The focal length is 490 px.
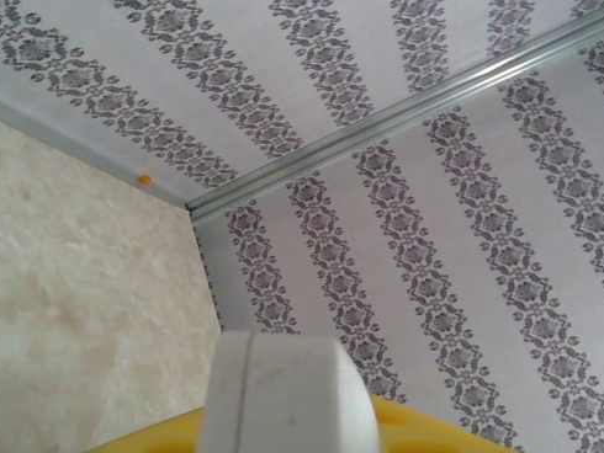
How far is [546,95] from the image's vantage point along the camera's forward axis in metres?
0.796

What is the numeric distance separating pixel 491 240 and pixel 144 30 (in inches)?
22.92

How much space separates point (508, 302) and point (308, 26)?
1.637 ft

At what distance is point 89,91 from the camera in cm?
58.7

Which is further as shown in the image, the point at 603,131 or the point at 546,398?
the point at 603,131

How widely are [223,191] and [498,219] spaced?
48.8cm

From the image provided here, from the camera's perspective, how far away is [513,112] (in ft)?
2.650

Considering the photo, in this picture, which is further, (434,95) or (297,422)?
(434,95)

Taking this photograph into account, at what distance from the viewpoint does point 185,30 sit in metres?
0.555

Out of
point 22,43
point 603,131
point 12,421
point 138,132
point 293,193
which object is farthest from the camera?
point 293,193

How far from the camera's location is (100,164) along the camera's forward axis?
691 mm

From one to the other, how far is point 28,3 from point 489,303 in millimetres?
708

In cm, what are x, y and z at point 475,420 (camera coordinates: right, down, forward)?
(26.1, 29.3, 72.1)

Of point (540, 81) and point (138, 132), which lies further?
point (540, 81)

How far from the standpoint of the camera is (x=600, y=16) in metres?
0.782

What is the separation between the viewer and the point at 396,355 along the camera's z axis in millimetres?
779

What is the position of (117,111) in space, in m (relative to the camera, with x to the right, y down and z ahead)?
(-0.242, -0.151, 0.637)

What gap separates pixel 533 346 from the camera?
0.720 metres

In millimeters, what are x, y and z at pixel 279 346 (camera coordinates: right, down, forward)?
(-3, 17, 66)

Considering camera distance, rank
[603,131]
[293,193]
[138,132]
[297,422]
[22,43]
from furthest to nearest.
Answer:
[293,193] → [603,131] → [138,132] → [22,43] → [297,422]

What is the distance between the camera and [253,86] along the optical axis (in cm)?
68.6

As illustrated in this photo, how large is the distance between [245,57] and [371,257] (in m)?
0.388

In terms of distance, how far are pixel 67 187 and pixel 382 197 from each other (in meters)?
0.500
